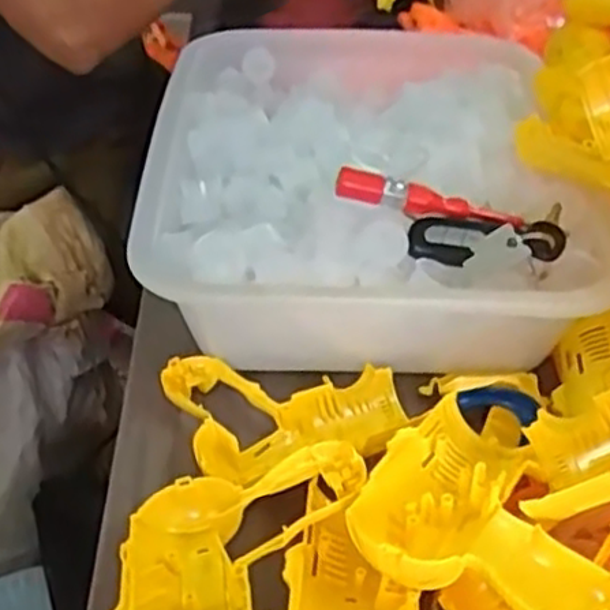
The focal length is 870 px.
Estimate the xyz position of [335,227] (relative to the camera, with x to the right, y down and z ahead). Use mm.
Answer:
(18, -46, 523)

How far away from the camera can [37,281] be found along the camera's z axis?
76.8 centimetres

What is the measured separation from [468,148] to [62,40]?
1.368ft

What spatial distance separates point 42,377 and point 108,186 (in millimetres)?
329

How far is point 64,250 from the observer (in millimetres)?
814

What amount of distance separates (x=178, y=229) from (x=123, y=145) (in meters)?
0.565

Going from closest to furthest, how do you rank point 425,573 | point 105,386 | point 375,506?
point 425,573
point 375,506
point 105,386

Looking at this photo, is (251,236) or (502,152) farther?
(502,152)

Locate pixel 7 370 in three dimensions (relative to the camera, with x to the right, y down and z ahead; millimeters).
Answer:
(-275, 61, 806)

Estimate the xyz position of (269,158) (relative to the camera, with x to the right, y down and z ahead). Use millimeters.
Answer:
(-25, -101, 611)

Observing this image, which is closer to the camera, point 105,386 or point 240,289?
point 240,289

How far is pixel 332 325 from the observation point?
1.659ft

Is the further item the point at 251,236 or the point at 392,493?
the point at 251,236

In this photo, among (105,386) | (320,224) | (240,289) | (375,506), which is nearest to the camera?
(375,506)

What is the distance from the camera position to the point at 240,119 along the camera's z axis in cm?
65.8

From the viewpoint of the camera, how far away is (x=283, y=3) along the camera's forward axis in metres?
1.026

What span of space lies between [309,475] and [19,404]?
1.466 ft

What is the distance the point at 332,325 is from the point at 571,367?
14.7cm

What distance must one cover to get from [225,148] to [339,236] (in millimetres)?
162

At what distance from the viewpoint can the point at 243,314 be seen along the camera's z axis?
48.9cm

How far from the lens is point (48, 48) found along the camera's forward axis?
80.4cm

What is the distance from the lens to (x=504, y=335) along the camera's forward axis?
51.1 centimetres

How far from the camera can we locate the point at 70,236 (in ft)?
2.688
